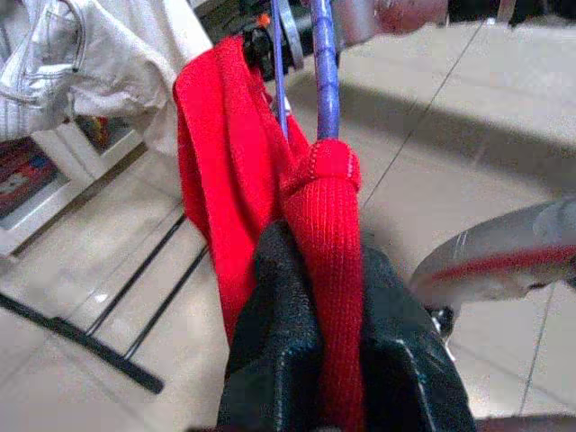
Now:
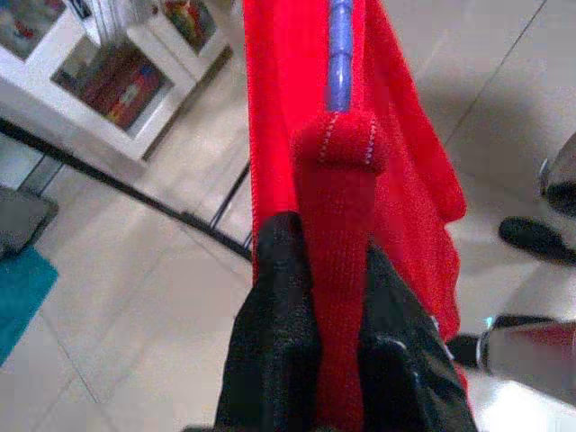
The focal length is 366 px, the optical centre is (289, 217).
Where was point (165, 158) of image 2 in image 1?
[42, 255]
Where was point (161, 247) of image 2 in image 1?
[16, 361]
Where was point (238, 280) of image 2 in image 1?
[113, 399]
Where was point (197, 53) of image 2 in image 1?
[100, 153]
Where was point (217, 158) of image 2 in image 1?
[105, 259]
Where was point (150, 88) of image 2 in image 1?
[39, 180]
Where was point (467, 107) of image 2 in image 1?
hidden
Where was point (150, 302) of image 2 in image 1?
out of view
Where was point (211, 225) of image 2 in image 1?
[88, 333]
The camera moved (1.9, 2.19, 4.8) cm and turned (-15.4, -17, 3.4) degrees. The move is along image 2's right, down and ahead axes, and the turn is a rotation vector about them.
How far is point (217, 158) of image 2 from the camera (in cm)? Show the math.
In image 1: (105, 259)
Lens distortion: small
Corrected for the turn = (105, 259) rotated by (15.4, 17, -3.4) degrees = (226, 167)
Shift in x = 226 − 217 = 9 px, too small to triangulate
Depth by eye ≈ 111.8 cm
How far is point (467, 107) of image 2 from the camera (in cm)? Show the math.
In image 1: hidden, so can't triangulate
Depth by eye ≈ 88.8 cm
